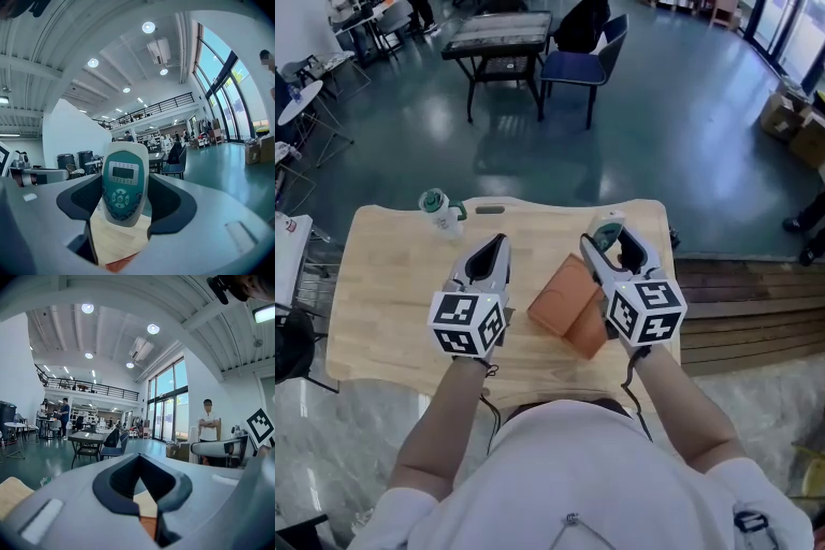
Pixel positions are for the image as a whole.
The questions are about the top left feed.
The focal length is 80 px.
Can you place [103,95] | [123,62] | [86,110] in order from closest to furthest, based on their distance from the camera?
[123,62] < [103,95] < [86,110]

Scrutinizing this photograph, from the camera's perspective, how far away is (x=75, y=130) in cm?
287.6

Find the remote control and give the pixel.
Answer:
[124, 185]

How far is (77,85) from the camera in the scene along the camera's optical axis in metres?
4.61

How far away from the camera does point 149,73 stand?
5.34 metres

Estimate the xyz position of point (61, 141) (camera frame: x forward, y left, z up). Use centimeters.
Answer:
(216.9, 263.4, -13.7)

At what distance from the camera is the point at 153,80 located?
5.89 m

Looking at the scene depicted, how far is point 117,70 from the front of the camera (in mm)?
4469

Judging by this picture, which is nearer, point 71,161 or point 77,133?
point 71,161

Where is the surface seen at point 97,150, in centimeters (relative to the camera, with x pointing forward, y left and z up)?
(400.2, 215.0, -68.8)

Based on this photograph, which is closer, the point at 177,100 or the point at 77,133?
the point at 77,133

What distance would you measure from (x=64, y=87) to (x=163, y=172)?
96.58 inches

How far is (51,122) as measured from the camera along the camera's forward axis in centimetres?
175.2

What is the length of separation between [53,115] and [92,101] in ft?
20.00

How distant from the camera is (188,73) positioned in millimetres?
4176

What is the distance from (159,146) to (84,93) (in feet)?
24.15

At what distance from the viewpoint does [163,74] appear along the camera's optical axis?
441.1 cm

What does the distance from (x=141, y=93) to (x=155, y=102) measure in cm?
140.5
